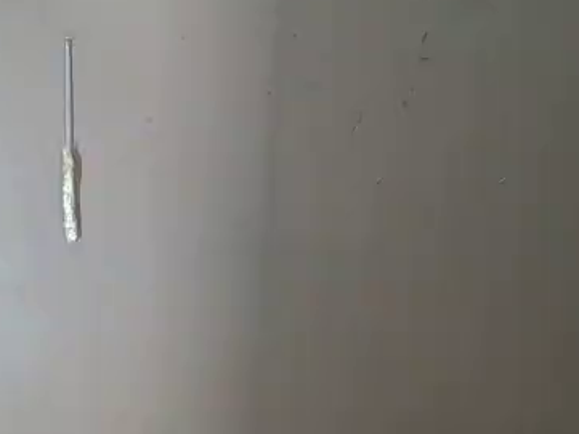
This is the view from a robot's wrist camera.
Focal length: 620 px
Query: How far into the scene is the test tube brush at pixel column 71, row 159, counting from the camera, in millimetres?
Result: 593 millimetres
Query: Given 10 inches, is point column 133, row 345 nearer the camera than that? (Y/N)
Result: N
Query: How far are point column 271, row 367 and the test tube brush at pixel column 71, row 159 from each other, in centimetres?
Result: 28.2 centimetres
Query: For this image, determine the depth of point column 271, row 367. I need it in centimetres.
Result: 60.6 centimetres
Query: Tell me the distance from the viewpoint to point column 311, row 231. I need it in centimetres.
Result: 59.5 centimetres
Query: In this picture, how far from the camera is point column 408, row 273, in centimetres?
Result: 59.6 centimetres
